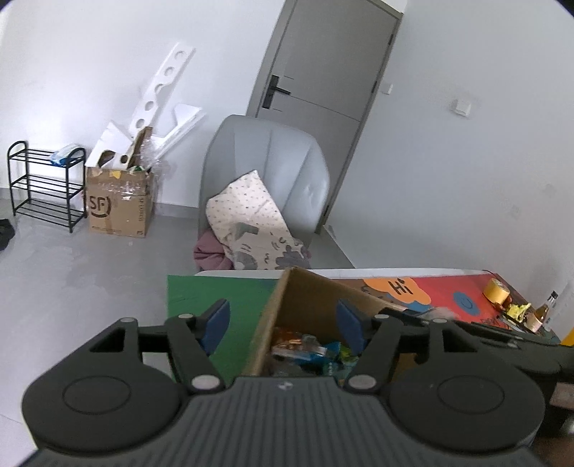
The surface at (219,141) and the surface at (472,124) sit about 1209 millimetres from each other.
Depth-wise, of the surface at (320,312) and the surface at (271,211), the nearer is the surface at (320,312).
Subtracting the depth of the surface at (219,141) from that of the surface at (472,124) gives 201 millimetres.
Going straight from the surface at (320,312) to the surface at (246,134) covers 775 millimetres.
From the camera's viewpoint, the farther of the surface at (246,134) and the surface at (319,30) is the surface at (319,30).
The depth of the surface at (187,267) is 1425 millimetres.
